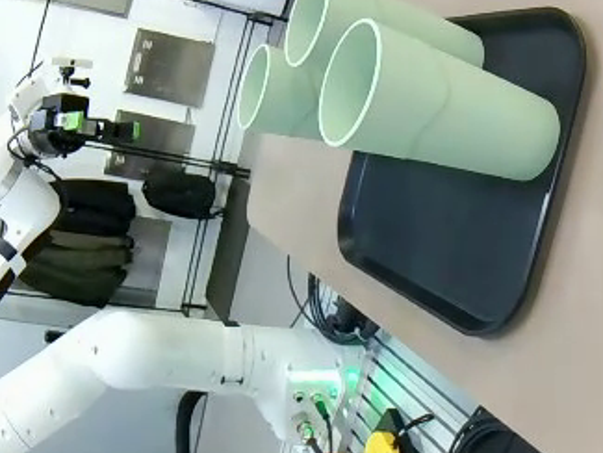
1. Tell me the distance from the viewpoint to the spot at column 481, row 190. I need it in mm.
542 millimeters
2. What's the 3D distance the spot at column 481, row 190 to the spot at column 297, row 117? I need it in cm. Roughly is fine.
19 centimeters
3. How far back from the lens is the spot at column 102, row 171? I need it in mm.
4182 millimeters
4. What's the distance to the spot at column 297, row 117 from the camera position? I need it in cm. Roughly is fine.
63 centimeters
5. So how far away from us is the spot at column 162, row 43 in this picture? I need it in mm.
4214 millimeters
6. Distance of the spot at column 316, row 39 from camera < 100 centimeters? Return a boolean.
true
